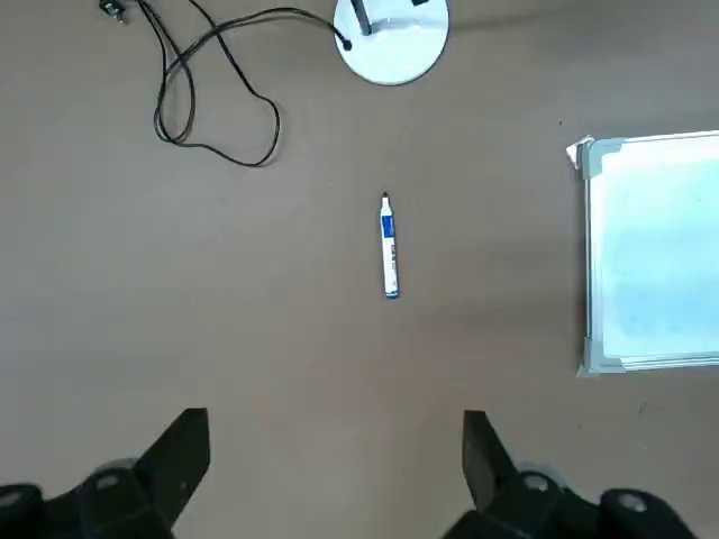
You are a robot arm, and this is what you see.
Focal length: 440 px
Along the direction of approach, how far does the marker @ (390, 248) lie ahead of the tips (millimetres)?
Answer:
Around 412 mm
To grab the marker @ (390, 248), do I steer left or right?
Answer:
Right
